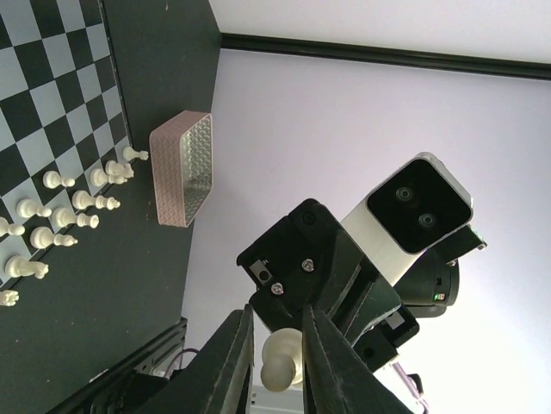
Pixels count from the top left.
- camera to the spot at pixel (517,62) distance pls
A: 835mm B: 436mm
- A: 835mm
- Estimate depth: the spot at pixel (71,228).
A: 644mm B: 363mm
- B: 363mm
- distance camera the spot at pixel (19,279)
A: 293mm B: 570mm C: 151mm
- A: 293mm
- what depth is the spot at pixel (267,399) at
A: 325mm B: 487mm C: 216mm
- B: 487mm
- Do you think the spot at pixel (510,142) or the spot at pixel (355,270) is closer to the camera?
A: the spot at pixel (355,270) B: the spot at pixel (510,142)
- A: the spot at pixel (355,270)
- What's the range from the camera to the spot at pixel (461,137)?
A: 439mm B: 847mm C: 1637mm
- B: 847mm
